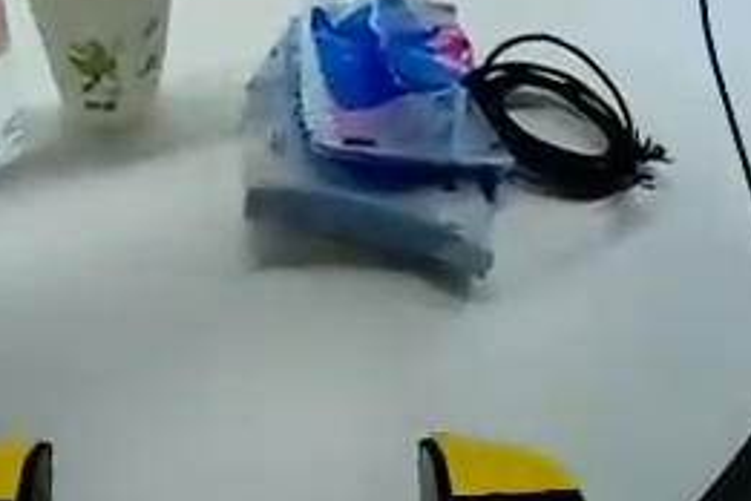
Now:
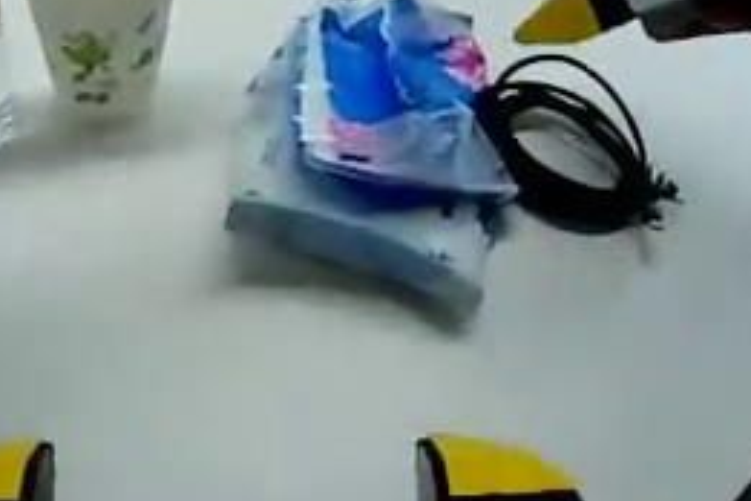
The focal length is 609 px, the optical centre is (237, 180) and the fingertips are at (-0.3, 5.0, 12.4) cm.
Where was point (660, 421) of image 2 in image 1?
[668, 369]
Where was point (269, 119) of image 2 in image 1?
[271, 113]
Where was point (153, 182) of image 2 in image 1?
[166, 180]
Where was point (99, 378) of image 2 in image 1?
[114, 379]
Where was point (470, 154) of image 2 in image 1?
[467, 130]
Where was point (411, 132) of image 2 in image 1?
[411, 113]
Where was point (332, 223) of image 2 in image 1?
[344, 202]
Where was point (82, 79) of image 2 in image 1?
[89, 88]
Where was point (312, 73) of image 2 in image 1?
[308, 68]
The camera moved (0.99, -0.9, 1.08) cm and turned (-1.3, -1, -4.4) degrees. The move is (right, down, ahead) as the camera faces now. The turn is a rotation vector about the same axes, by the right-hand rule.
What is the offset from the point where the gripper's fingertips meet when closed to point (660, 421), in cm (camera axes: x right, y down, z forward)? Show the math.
Same point in image 1: (668, 369)
Lens distortion: too large to triangulate
Depth by eye ~ 18.6 cm
Right of the camera ~ 16.9 cm
Down from the camera ~ 9.7 cm
Offset = (right, down, depth) - fingertips = (16.9, 9.7, 18.6) - (-0.3, 5.0, 12.4) = (17.2, 4.7, 6.2) cm
Between the fingers? no
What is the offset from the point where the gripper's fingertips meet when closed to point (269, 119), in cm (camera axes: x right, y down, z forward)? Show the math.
Same point in image 1: (271, 113)
Lens distortion: too large to triangulate
Depth by eye ~ 28.1 cm
Right of the camera = (x - centre x) * depth / focal length = (269 - 237) * 28.1 / 609 = 1.5 cm
Down from the camera = (y - centre y) * depth / focal length = (119 - 180) * 28.1 / 609 = -2.8 cm
Offset = (right, down, depth) - fingertips = (1.5, -2.8, 28.1) - (-0.3, 5.0, 12.4) = (1.8, -7.8, 15.7) cm
Between the fingers? no
